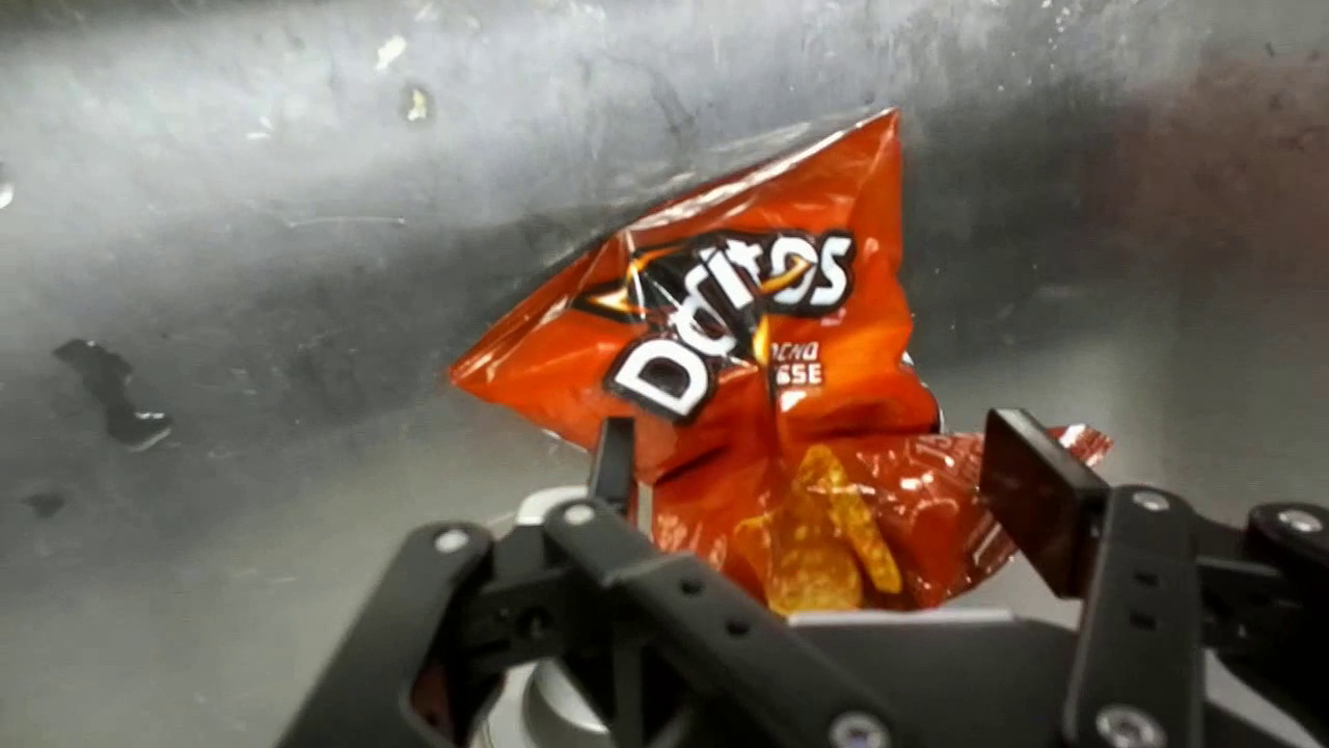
Query: Work out how long the chip bag seen at (722,328) is. Measure in m.
Result: 0.113 m
Query: gripper aperture needed for the chip bag seen at (722,328), in m?
Result: 0.064 m
